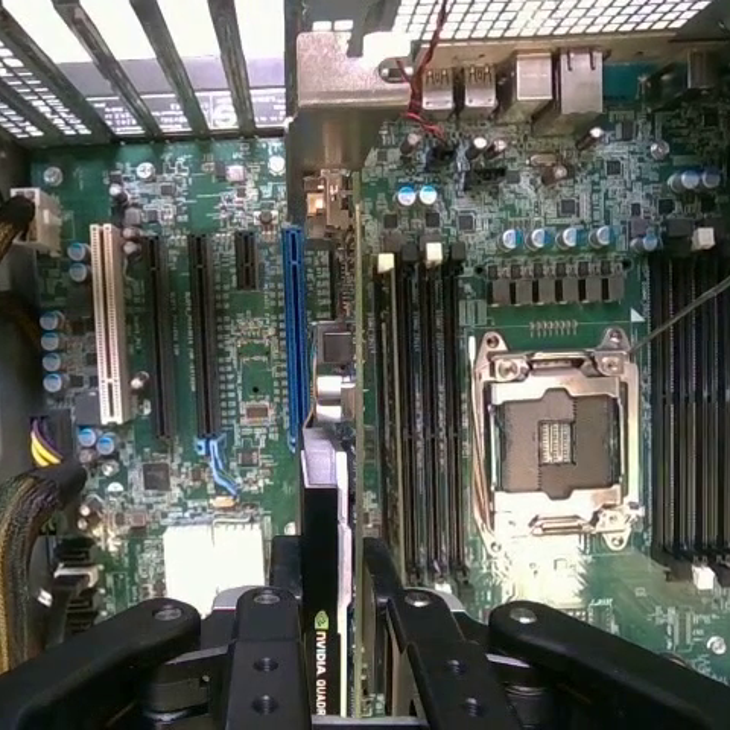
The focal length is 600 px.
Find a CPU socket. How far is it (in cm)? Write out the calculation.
Pixel: (557, 440)
Opposite edges: (554, 351), (559, 532)
Span in pixels = sqrt((559 - 554)**2 + (532 - 351)**2) = 181 px
Actual span ~ 8.2 cm
Distance from the camera = focal length * actual span / span in pixels = 600 * 8.2 / 181 = 27.2 cm
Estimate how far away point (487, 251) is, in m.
0.266
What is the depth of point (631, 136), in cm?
26.2
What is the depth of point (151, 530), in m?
0.275
